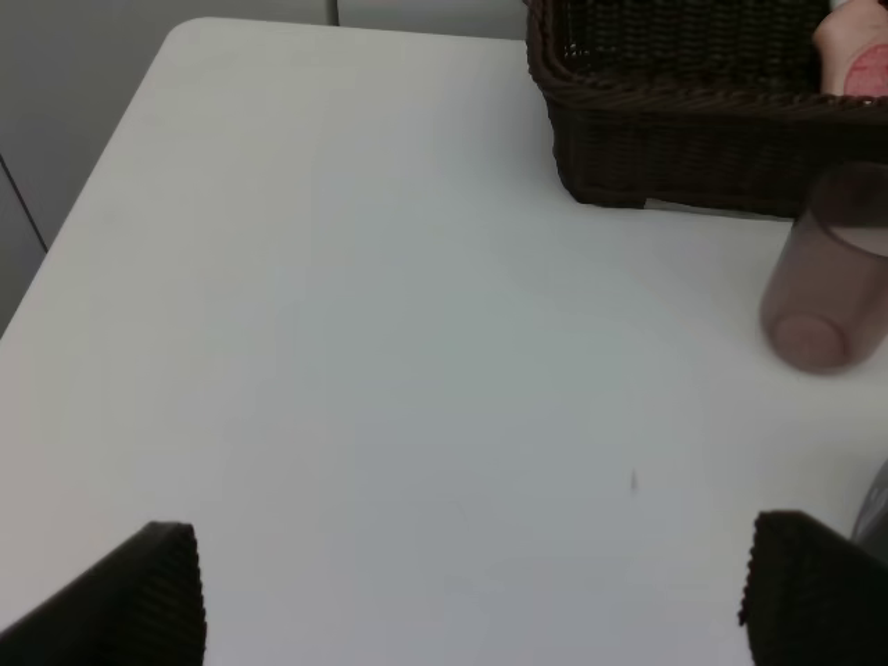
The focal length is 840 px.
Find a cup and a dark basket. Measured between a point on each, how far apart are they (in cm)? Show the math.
Cup: pixel (824, 304), depth ≈ 41.8 cm
Dark basket: pixel (688, 103), depth ≈ 44.7 cm
Offset across the image ≈ 12.2 cm
Depth offset = 44.7 − 41.8 = 2.9 cm
Distance = √(offset across the image² + depth offset²) = √(12.2² + 2.9²) = 12.5 cm
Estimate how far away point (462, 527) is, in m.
0.397
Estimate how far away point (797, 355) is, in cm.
45.2
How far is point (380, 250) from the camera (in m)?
0.509
